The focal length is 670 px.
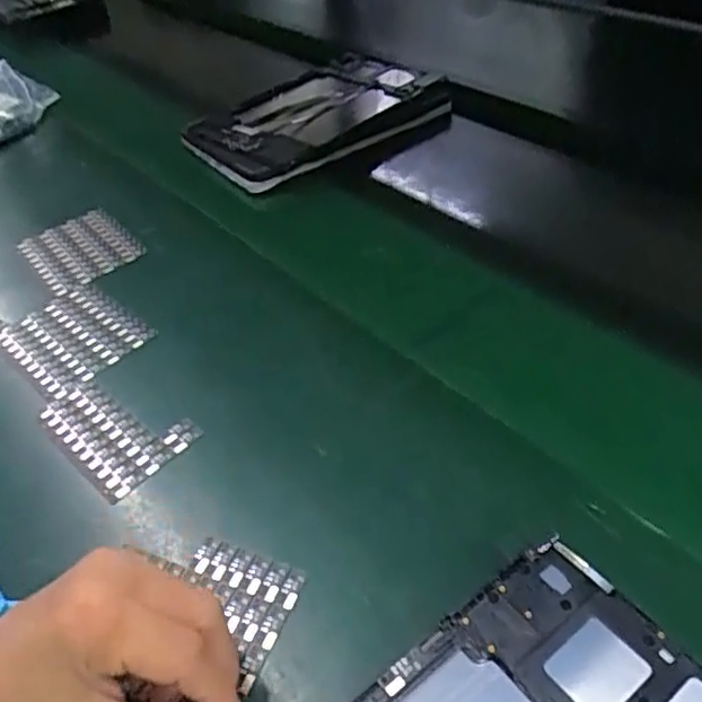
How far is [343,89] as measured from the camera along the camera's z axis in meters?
0.797

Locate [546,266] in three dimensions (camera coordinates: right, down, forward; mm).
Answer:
(258, -111, 878)

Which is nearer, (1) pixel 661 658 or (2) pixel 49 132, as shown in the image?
(1) pixel 661 658

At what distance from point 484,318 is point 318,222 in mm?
254

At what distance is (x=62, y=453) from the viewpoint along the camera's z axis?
40.2cm

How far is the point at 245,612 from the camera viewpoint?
1.038 feet

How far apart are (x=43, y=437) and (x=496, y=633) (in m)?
0.294

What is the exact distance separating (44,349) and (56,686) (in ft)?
0.968

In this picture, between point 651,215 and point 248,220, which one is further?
point 651,215

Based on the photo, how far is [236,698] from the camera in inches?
10.06

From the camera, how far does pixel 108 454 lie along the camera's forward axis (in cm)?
39.7

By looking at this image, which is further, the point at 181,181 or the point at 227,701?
the point at 181,181

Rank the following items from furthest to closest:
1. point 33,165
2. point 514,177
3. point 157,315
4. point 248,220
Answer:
point 33,165
point 514,177
point 248,220
point 157,315

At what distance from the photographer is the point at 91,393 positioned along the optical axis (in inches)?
17.20

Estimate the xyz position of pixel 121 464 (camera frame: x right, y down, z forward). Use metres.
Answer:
(-0.135, 0.067, 0.391)

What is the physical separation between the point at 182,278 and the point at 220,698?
0.381 m

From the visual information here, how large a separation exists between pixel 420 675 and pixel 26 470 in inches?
10.49

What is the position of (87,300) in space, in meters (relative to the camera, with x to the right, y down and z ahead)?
(-0.204, -0.039, 0.516)

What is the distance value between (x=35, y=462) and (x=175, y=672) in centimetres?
21.3

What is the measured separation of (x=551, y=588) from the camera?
0.284 metres

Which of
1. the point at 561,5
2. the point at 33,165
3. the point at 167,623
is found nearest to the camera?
the point at 167,623

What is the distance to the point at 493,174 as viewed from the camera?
2.400ft

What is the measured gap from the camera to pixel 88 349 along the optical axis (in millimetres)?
467
